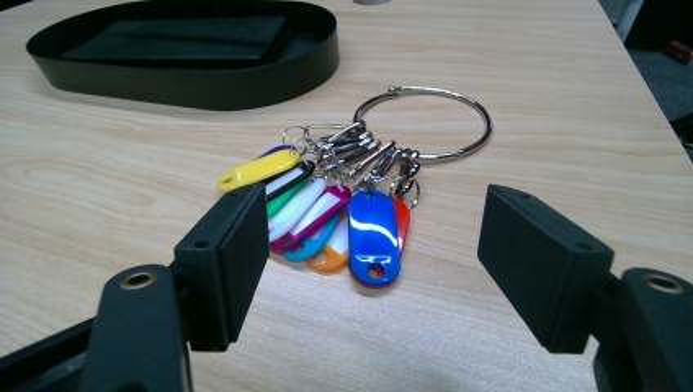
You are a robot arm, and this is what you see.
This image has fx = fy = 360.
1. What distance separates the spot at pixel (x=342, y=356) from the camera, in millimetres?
128 millimetres
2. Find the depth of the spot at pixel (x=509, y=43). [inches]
12.5 inches
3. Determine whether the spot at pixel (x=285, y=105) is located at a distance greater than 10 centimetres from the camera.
yes
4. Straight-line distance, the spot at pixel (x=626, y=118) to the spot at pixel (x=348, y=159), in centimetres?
17.9 centimetres
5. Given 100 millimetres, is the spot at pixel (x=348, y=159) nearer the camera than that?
no
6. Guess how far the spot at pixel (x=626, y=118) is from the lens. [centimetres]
22.1 centimetres
